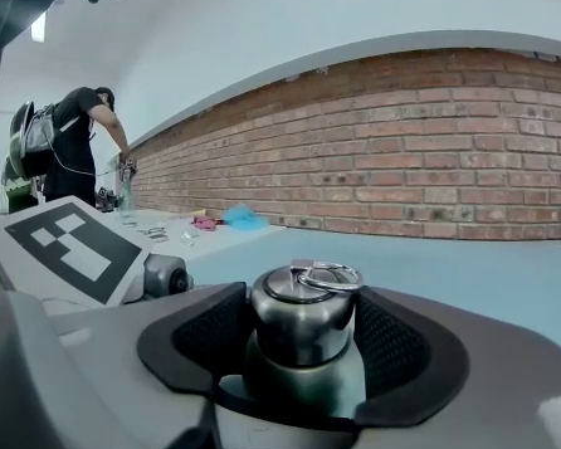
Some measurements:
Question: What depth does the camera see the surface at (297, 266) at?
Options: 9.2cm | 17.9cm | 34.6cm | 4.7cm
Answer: 9.2cm

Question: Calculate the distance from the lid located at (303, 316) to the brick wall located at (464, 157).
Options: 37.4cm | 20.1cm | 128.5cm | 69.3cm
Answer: 69.3cm

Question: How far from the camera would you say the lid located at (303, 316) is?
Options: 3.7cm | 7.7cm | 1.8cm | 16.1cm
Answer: 7.7cm

